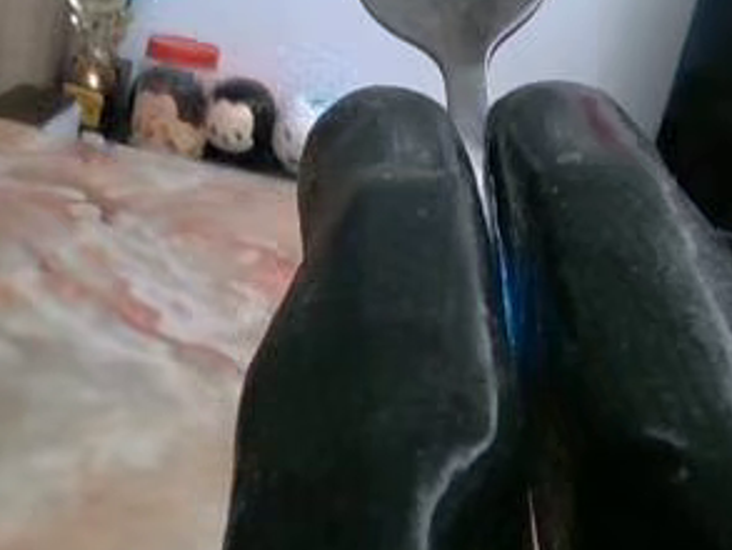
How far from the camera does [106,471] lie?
401mm

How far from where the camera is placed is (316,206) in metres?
0.085

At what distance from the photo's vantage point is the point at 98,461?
40.5 centimetres

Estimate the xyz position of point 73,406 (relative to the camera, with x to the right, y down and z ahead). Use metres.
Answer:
(-0.127, 0.056, 0.439)

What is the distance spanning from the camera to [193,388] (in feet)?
1.561

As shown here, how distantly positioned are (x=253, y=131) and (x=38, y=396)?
3.409 feet

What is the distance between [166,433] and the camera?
1.427ft

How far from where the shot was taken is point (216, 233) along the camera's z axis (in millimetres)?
680

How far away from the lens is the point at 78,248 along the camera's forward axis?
1.975 feet

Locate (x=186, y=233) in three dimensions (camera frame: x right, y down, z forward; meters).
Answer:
(-0.121, -0.029, 0.666)

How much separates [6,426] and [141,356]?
3.60 inches

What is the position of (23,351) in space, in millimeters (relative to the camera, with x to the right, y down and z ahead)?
(-160, 35, 472)

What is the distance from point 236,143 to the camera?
1.423m

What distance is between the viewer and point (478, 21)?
11.3cm
